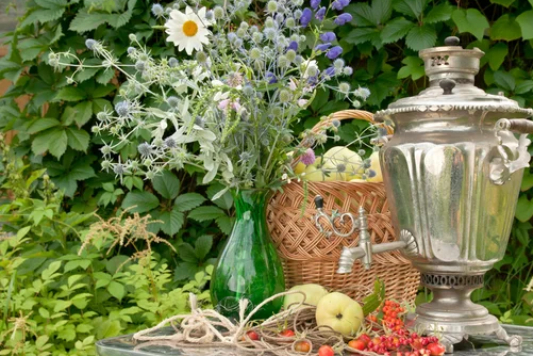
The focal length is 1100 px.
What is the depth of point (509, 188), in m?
1.626
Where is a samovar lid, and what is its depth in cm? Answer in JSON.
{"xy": [454, 85], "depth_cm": 166.6}
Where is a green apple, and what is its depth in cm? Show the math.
Pixel: (339, 313)
Endpoints: (317, 303), (362, 323)
Span in the image = sqrt((362 - 317)^2 + (323 - 303)^2) = 49 px
True span ≈ 7.3 cm
Distance from the camera = focal length * true span / span in the image = 1100 * 7.3 / 49 = 163.9 cm
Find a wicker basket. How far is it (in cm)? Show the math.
Pixel: (327, 251)
Endpoints: (293, 182), (401, 300)
Span in the image = sqrt((401 - 293)^2 + (300 - 182)^2) = 160 px
True span ≈ 25.8 cm
Distance from the camera = focal length * true span / span in the image = 1100 * 25.8 / 160 = 177.4 cm
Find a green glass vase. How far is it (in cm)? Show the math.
Pixel: (248, 260)
Endpoints: (247, 312), (252, 190)
Span in the image = sqrt((252 - 247)^2 + (312 - 190)^2) = 122 px
True span ≈ 19.2 cm
Distance from the camera = focal length * true span / span in the image = 1100 * 19.2 / 122 = 173.1 cm
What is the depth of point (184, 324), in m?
1.655
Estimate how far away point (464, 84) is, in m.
1.693
